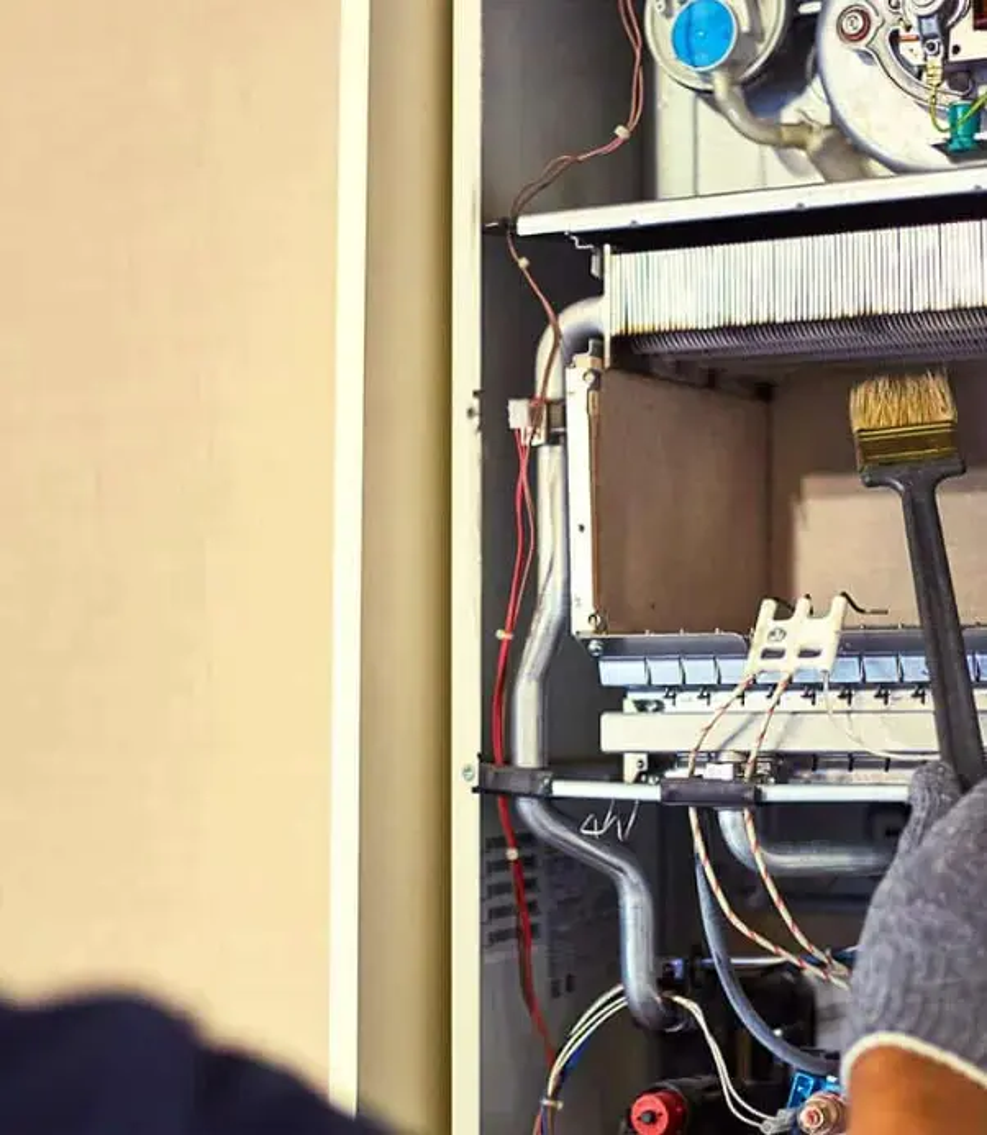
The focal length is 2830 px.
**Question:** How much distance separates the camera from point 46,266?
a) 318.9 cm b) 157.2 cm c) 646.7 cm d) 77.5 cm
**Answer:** b

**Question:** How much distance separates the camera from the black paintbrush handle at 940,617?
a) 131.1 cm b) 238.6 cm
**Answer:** a

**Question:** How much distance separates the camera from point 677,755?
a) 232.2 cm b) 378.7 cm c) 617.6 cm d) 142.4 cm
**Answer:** d

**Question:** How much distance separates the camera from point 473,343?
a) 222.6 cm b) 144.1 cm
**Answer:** b

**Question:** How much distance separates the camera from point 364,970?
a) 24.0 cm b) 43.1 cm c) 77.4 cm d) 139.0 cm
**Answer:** d

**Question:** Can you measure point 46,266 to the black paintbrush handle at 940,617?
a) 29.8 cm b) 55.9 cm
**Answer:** b

